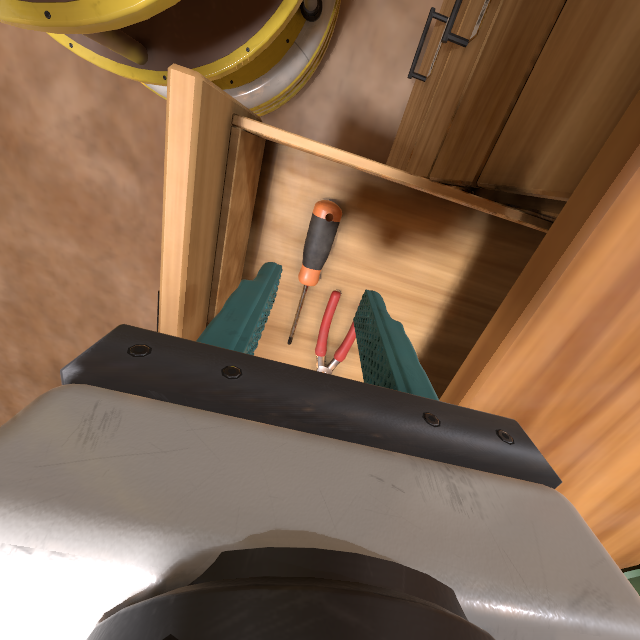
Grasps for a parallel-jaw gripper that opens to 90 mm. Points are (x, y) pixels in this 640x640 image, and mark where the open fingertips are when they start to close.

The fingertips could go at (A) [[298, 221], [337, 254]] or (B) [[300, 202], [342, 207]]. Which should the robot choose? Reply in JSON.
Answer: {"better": "A", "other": "off_balance"}

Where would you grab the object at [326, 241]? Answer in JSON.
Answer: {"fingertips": [[287, 256], [340, 265]]}

